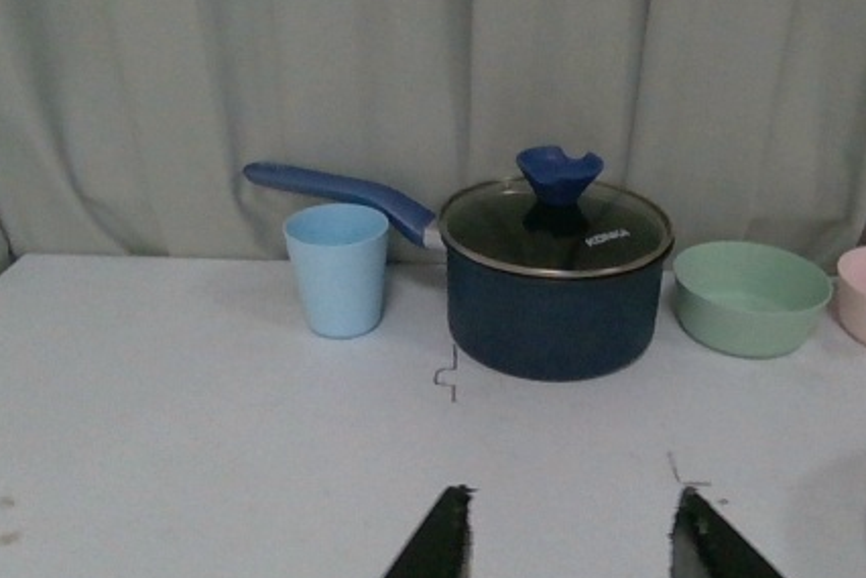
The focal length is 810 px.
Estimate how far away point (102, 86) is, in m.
0.630
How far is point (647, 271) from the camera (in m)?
0.553
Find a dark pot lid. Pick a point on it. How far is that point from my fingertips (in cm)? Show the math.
Where the fingertips would meet: pixel (552, 494), depth ≈ 10.2 cm
Dark pot lid: pixel (497, 224), depth ≈ 57.5 cm
Forward = object depth - fingertip depth = 57.5 - 10.2 = 47.3 cm
Right of the fingertips ≈ 0.2 cm
Down from the fingertips ≈ -9.1 cm
Distance = √(forward² + right² + down²) = √(47.3² + 0.2² + (-9.1)²) = 48.2 cm
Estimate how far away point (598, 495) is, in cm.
48.3
